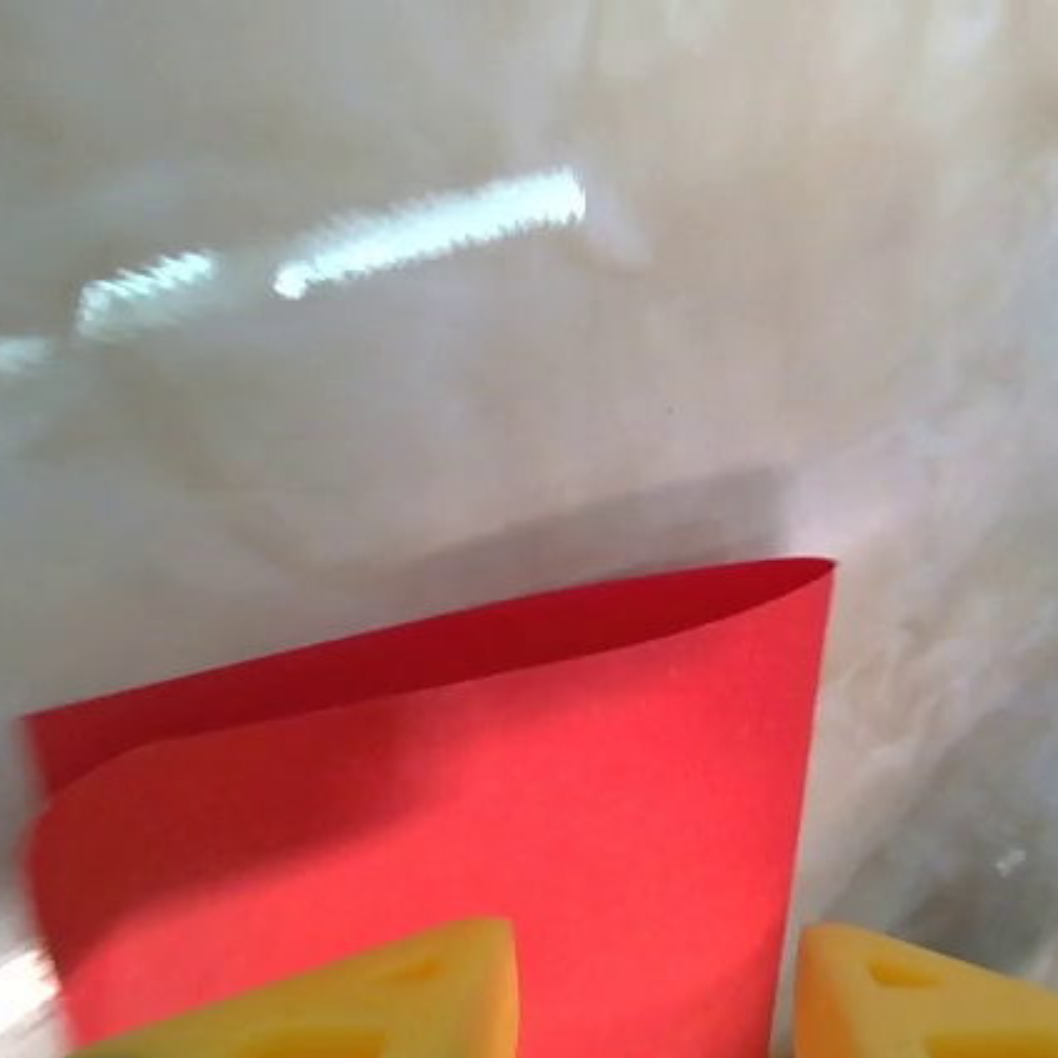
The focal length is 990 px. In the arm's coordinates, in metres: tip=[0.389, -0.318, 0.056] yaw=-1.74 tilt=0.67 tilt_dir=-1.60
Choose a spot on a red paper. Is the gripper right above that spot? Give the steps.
Red paper: pixel (574, 764)
Spot straight below the gripper: (478, 807)
Offset right in the image ≈ 0.014 m
Offset up in the image ≈ 0.001 m
Image right, in the arm's axes = (cos(yaw), sin(yaw)) = (cos(-1.74), sin(-1.74)) = (-0.168, -0.986)
Image up, in the arm's axes = (-sin(yaw), cos(yaw)) = (0.986, -0.168)
Move = offset right · image right + offset up · image up = 0.014 · (-0.168, -0.986) + 0.001 · (0.986, -0.168) = (-0.001, -0.014) m
Target = tip + move = (0.389, -0.318) + (-0.001, -0.014) = (0.388, -0.332) m
Length of the move = √((-0.001)² + (-0.014)²) = 0.014 m
Lined up (within 0.02 m)? 0.014 < 0.02, so yes
